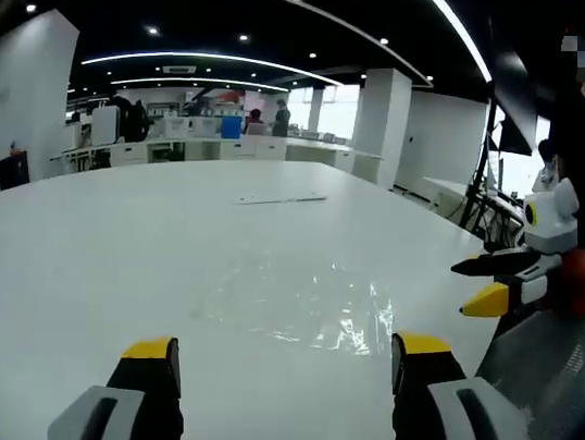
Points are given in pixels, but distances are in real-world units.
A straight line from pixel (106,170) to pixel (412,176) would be 521.7 cm long.
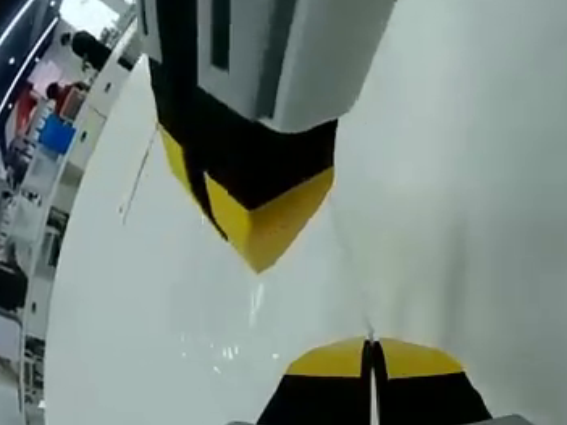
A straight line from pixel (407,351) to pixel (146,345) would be 32.4 cm long.
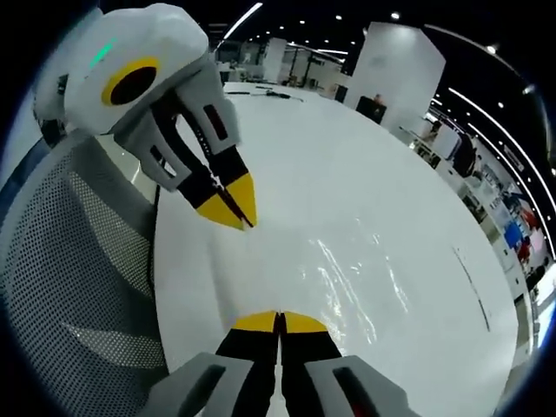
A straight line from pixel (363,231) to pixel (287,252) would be 13.4 cm long.
